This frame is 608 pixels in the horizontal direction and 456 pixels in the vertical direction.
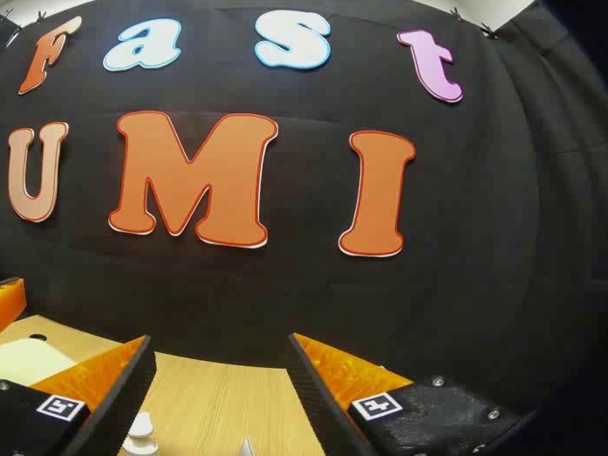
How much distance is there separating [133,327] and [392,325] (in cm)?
64.8

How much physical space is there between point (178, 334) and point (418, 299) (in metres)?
0.594

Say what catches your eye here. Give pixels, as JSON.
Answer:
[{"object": "small bottle", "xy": [142, 447]}]

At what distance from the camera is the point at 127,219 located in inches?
19.93

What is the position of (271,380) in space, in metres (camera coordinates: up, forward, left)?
(-0.418, 0.588, 0.048)

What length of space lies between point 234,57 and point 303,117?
0.228 metres

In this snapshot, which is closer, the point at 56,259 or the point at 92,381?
the point at 92,381

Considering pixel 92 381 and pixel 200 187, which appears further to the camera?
pixel 200 187

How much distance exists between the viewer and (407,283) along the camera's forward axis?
2.070 ft

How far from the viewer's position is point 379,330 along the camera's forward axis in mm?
645

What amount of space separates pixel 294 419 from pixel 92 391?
1.743 feet

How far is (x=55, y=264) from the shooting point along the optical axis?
0.499 m

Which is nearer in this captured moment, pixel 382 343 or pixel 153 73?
pixel 153 73

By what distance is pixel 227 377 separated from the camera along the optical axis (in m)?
0.570

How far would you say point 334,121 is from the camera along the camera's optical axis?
0.558m

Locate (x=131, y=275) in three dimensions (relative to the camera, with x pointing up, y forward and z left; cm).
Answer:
(-13.0, 53.5, 37.9)

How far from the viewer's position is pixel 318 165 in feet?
1.837

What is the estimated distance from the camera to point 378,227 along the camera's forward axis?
59.8cm
